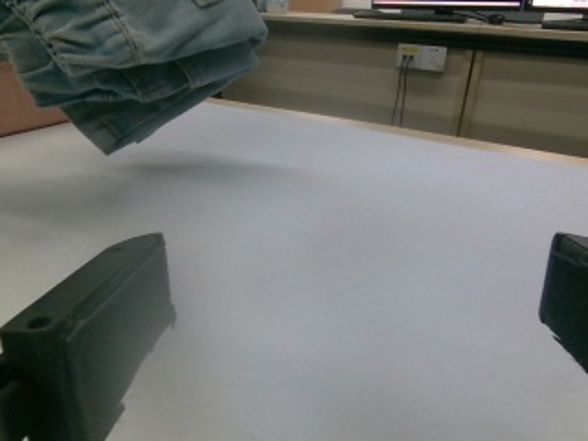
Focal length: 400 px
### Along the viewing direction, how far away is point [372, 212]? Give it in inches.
I'd say 11.7 inches.

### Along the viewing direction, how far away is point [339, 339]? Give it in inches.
I'd say 7.5 inches.

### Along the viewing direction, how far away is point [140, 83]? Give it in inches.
I'd say 11.6 inches.

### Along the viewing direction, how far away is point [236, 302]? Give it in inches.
I'd say 8.5 inches.

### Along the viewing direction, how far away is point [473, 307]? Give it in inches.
I'd say 8.1 inches.

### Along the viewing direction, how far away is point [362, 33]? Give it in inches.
I'd say 56.6 inches.

